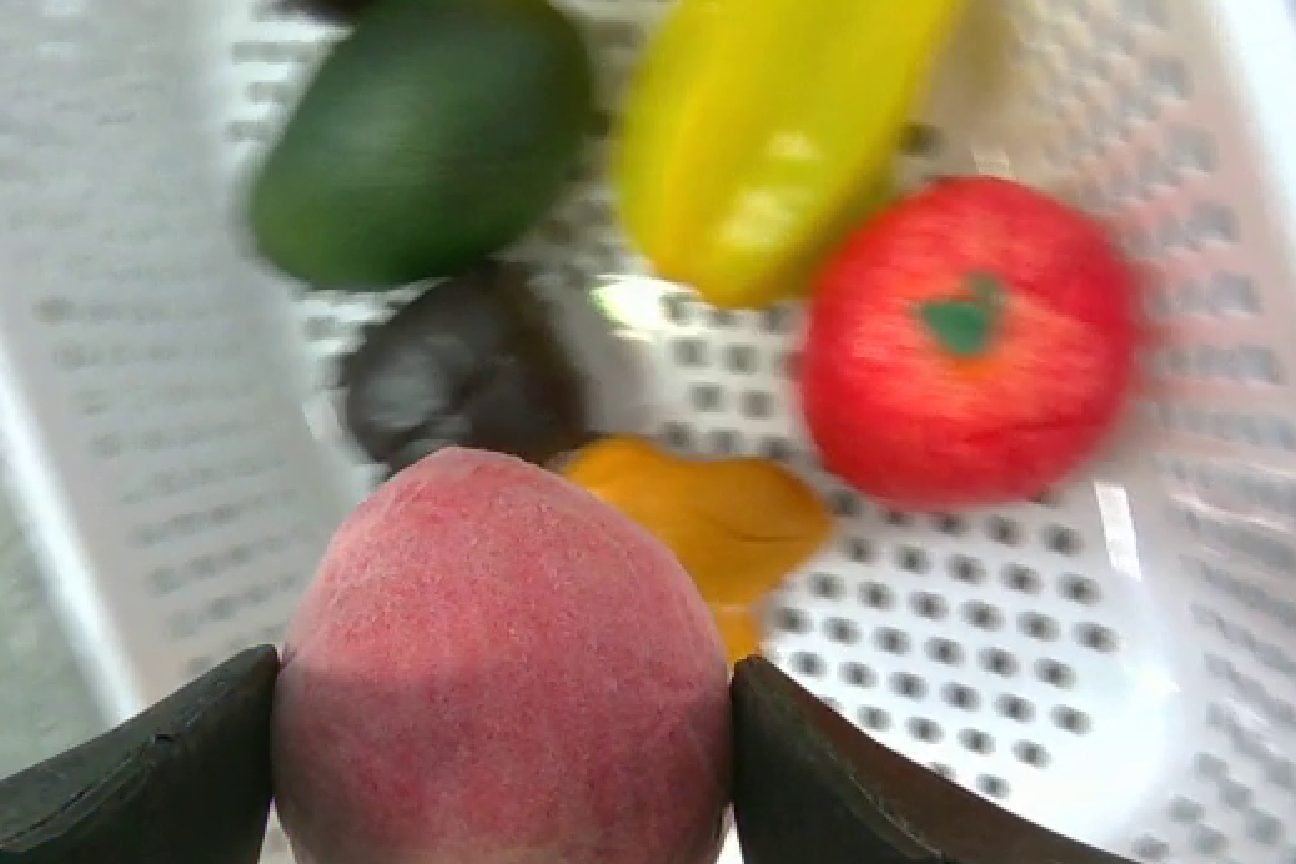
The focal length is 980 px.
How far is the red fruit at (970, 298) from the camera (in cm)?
17.5
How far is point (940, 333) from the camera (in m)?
0.166
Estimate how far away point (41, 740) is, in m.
0.363
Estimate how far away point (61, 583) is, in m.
0.225
